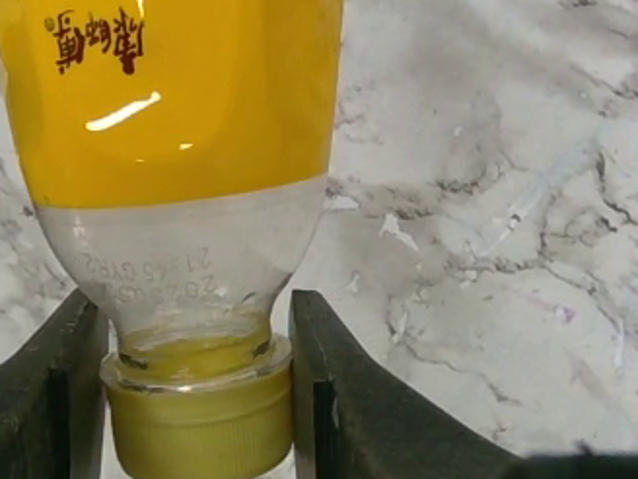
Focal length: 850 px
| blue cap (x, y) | Not in view |
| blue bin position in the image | Not visible |
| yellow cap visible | Yes |
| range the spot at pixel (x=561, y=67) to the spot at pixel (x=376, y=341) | 0.124 meters |
